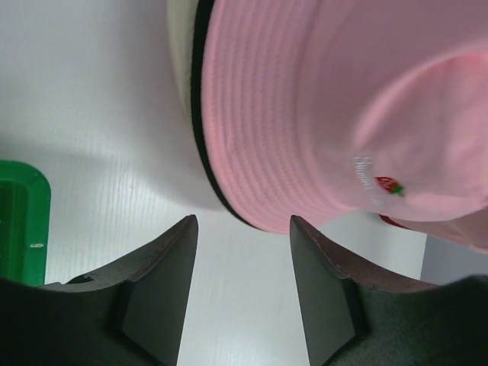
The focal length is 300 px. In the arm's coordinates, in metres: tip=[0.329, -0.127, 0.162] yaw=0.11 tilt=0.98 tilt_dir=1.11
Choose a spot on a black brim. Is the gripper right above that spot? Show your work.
Black brim: pixel (200, 114)
Spot straight below the gripper: (126, 195)
Offset right in the image ≈ 0.017 m
Offset up in the image ≈ 0.061 m
Image right, in the arm's axes = (cos(yaw), sin(yaw)) = (cos(0.11), sin(0.11)) = (0.994, 0.110)
Image up, in the arm's axes = (-sin(yaw), cos(yaw)) = (-0.110, 0.994)
Move = offset right · image right + offset up · image up = 0.017 · (0.994, 0.110) + 0.061 · (-0.110, 0.994) = (0.010, 0.063) m
Target = tip + move = (0.329, -0.127) + (0.010, 0.063) = (0.339, -0.064) m
Length of the move = √(0.010² + 0.063²) = 0.064 m
Lined up (within 0.02 m)? 0.064 ≥ 0.02, so no
